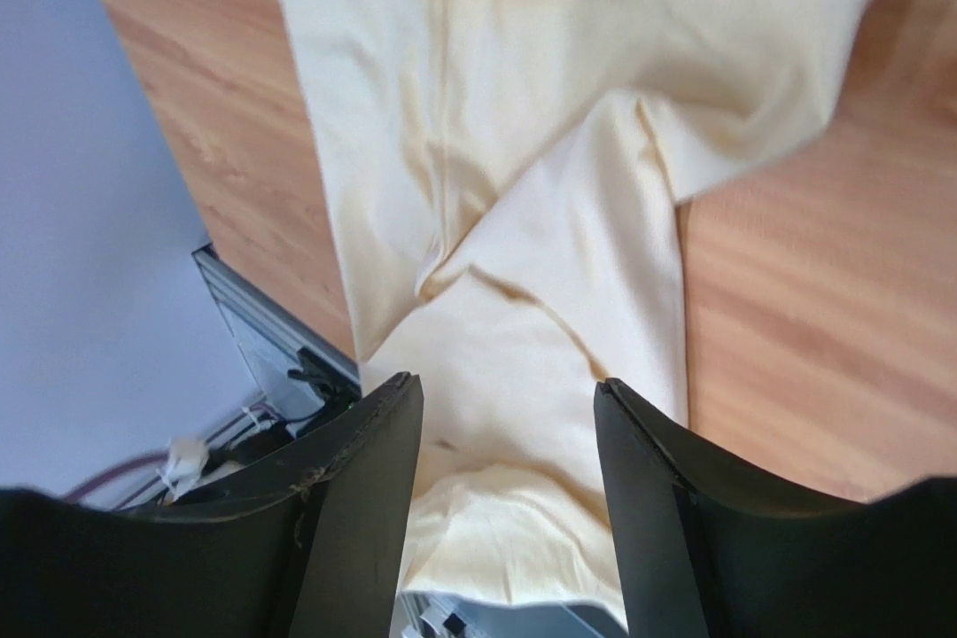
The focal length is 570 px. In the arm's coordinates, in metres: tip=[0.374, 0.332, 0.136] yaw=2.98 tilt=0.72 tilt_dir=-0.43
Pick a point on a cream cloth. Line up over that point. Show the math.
Cream cloth: at (548, 239)
Going straight down, the gripper lands at: (692, 220)
Gap right in the image ≈ -0.067 m
Gap up in the image ≈ -0.036 m
Image right, in the arm's axes = (cos(yaw), sin(yaw)) = (cos(2.98), sin(2.98)) = (-0.987, 0.161)
Image up, in the arm's axes = (-sin(yaw), cos(yaw)) = (-0.161, -0.987)
Move = gap right × image right + gap up × image up = -0.067 × (-0.987, 0.161) + (-0.036) × (-0.161, -0.987) = (0.072, 0.025) m
Goal = tip + move = (0.374, 0.332) + (0.072, 0.025) = (0.446, 0.357) m
Distance to move = √(0.072² + 0.025²) = 0.076 m
Lined up to begin with (within 0.02 m)? 0.076 ≥ 0.02, so no
